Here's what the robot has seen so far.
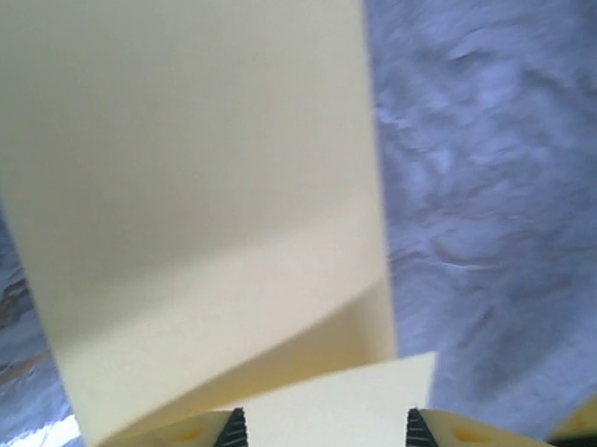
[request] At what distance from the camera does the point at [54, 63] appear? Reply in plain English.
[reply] Maybe 0.099 metres.
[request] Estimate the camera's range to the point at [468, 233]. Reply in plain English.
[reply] About 0.180 metres.
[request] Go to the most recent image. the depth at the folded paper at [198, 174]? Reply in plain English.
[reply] It's about 0.119 metres away.
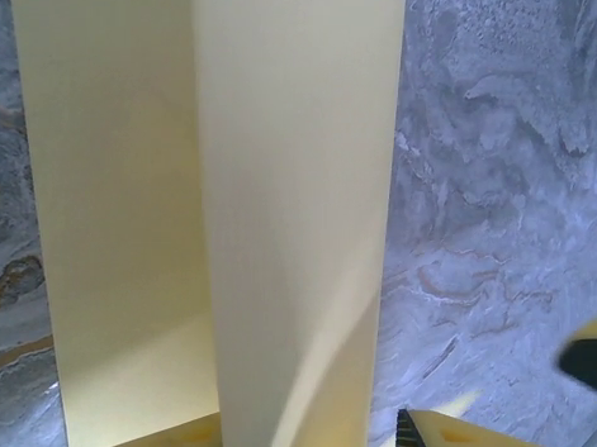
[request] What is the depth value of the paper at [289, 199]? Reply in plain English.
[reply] Looks like 0.122 metres.
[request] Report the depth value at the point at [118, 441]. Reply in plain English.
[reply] About 0.108 metres from the camera.
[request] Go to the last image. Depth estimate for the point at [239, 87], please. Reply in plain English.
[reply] 0.105 metres.
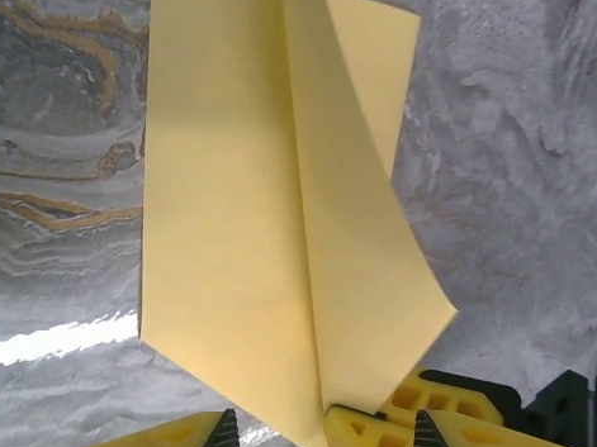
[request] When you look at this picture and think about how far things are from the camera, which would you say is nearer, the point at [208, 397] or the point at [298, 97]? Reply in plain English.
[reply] Going with the point at [298, 97].
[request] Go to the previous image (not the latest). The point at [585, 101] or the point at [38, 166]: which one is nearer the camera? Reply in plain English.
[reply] The point at [38, 166] is closest.
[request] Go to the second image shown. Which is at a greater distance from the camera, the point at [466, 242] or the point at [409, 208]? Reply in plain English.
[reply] The more distant is the point at [466, 242].
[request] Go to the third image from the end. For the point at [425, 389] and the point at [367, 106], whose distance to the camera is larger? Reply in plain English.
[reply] The point at [425, 389] is farther.
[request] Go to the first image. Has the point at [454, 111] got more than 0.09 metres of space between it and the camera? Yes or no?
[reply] yes
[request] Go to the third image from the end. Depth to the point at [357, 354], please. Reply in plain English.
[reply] 0.158 metres, roughly.
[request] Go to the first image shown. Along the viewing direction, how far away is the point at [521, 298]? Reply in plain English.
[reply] Depth: 0.209 metres.
